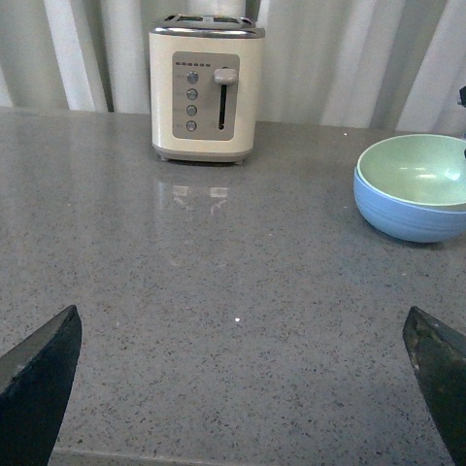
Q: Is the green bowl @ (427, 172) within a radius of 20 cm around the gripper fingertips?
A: No
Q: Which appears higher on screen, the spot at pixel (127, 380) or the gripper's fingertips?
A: The gripper's fingertips
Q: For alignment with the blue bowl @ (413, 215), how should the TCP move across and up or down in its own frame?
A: 19.4 cm right and 9.6 cm down
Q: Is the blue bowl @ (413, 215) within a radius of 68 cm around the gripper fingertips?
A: Yes
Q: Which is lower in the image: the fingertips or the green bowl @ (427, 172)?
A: The fingertips
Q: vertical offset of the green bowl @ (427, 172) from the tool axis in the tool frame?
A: 9.0 cm down
